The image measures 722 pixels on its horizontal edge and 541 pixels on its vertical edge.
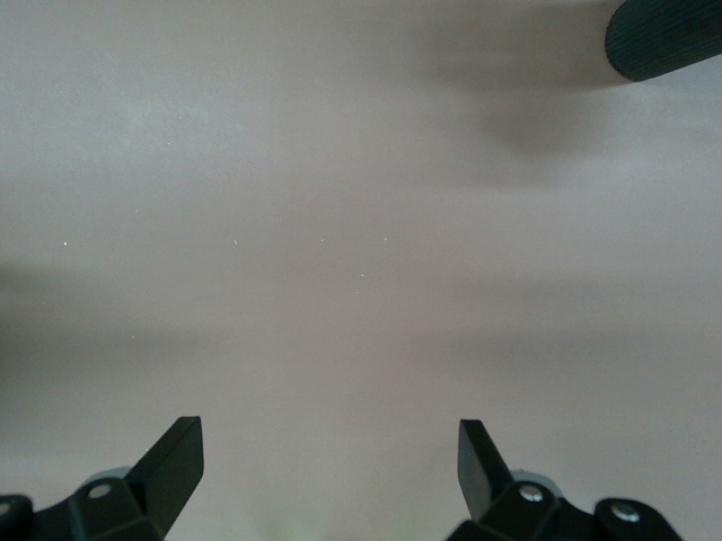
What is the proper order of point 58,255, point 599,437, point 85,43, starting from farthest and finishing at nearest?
point 599,437, point 58,255, point 85,43

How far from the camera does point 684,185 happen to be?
54.3 centimetres

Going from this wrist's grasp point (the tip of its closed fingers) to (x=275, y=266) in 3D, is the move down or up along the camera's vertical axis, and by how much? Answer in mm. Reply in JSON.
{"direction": "up", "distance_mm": 67}

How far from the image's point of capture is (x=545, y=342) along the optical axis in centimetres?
58.6

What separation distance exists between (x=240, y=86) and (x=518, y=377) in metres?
0.518

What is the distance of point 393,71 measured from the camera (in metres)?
0.515

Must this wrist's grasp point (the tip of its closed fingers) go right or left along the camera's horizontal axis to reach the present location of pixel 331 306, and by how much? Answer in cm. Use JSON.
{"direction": "left", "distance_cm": 3.2}

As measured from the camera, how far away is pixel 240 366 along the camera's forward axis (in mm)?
592

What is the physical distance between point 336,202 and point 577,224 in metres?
0.307

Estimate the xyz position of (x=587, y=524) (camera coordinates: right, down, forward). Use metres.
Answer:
(0.052, 0.059, 0.100)

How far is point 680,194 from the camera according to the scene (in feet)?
1.791

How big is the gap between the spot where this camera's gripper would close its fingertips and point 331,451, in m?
0.497

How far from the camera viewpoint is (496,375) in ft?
1.955

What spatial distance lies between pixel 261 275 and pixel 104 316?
0.719ft

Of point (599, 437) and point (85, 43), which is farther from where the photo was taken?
point (599, 437)

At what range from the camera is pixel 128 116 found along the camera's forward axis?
524 millimetres

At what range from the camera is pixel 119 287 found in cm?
56.8

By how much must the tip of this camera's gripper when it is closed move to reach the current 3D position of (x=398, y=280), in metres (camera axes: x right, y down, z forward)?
(0.056, -0.050, 0.404)

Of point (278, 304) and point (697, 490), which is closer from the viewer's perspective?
point (278, 304)

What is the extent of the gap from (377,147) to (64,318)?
46.9cm

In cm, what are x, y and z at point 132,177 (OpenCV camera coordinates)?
(-28.7, -11.8, 53.9)

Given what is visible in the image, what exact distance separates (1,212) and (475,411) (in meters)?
0.673

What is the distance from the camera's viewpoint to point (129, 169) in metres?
0.536

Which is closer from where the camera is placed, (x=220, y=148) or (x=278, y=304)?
(x=220, y=148)

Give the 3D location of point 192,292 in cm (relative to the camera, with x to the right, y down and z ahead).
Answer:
(-22.4, 2.6, 57.0)

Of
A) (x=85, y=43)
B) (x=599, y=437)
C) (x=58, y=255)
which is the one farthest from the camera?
(x=599, y=437)

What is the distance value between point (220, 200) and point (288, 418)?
311 millimetres
